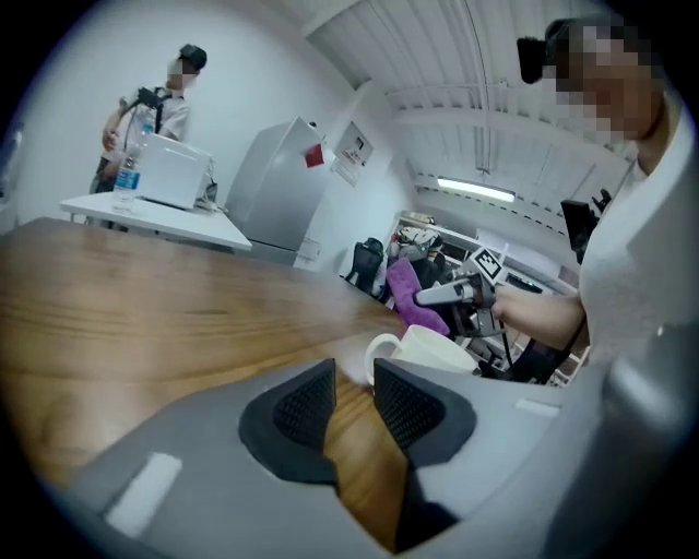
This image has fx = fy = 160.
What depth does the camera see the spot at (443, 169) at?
~2.63 meters
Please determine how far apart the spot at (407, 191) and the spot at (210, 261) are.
~3.72 meters
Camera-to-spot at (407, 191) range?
~3.19 meters
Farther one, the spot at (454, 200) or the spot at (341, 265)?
the spot at (454, 200)
